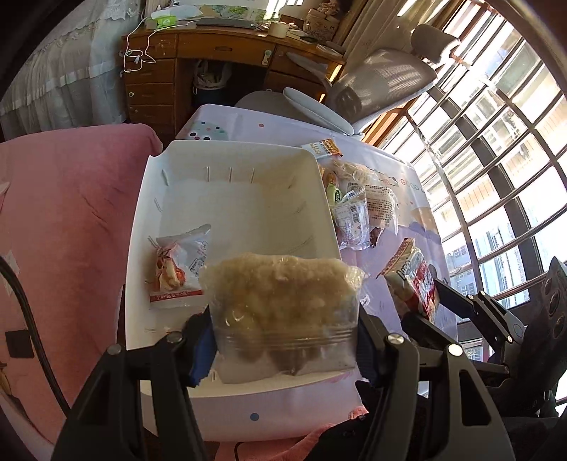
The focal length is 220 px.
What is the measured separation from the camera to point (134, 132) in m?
0.498

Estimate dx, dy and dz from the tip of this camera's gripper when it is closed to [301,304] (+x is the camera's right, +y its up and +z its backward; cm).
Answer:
(0.8, 0.8, 4.2)

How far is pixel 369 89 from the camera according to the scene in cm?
64.4

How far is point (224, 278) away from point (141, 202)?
0.200m

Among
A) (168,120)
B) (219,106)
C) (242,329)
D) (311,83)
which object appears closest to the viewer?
(242,329)

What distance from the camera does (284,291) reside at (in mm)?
89

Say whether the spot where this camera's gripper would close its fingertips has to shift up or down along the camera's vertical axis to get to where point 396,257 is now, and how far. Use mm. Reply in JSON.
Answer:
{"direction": "up", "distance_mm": 22}

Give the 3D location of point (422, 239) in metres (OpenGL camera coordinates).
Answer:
(0.351, 0.003, -0.466)

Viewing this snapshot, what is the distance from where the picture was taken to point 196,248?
0.832 feet

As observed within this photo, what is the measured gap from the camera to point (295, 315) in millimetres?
87

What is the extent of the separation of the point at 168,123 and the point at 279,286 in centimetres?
146.1

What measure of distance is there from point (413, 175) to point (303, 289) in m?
0.684

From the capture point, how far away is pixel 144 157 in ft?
1.776

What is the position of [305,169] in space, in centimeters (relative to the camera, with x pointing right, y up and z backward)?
(3.7, 11.5, -34.0)

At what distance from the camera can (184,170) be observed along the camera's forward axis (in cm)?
31.2

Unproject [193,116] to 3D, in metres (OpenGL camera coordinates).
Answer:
(-0.212, 0.295, -0.428)

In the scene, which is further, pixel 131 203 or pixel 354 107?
pixel 354 107

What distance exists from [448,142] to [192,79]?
1.506 m

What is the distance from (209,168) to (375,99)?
62.0 cm

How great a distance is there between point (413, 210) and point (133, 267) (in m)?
0.601

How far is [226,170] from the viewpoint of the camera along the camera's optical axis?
33.7 centimetres

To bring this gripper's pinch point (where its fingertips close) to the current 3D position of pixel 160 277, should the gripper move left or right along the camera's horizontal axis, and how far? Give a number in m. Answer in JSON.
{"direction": "left", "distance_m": 0.139}

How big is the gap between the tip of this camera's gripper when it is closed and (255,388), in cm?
12.0

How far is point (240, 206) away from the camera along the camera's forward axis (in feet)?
1.143

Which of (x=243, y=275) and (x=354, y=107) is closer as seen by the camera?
(x=243, y=275)

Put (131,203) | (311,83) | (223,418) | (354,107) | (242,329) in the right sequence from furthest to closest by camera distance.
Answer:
(311,83) > (354,107) > (131,203) > (223,418) > (242,329)

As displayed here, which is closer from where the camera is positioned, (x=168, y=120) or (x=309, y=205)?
(x=309, y=205)
